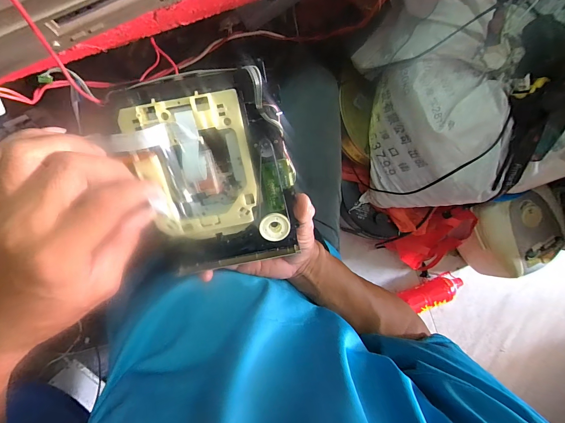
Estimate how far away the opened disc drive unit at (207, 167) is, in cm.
26.2
